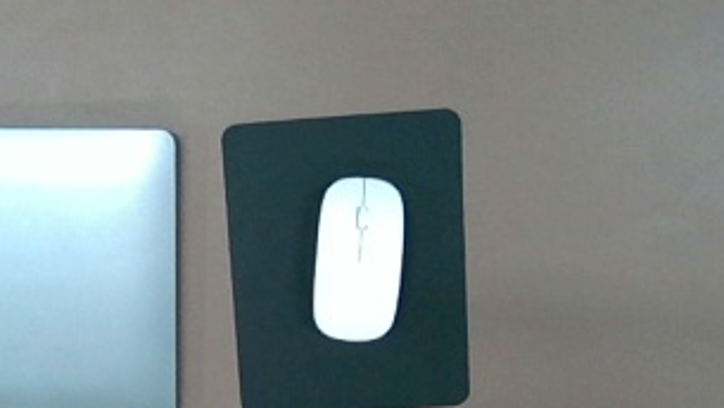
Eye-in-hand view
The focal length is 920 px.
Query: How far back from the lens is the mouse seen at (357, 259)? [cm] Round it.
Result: 63 cm
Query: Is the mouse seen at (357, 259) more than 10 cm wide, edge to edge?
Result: no
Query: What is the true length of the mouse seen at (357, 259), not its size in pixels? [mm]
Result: 112 mm
